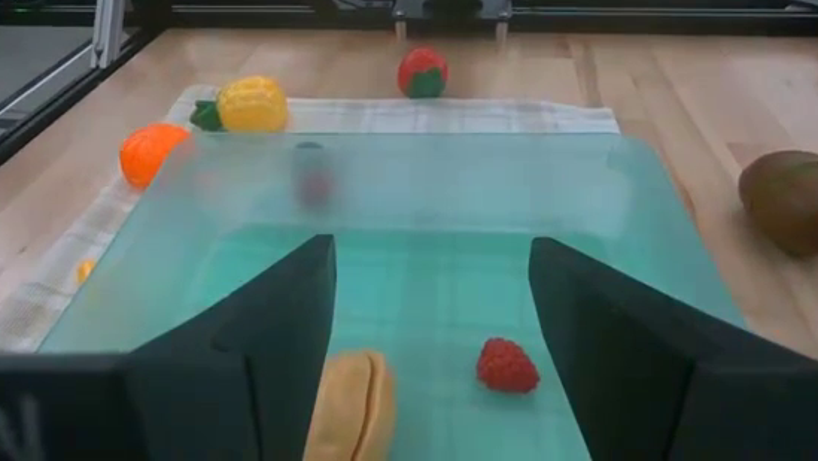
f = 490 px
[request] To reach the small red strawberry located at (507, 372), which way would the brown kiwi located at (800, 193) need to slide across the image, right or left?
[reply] left
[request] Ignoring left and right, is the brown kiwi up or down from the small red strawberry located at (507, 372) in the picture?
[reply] up
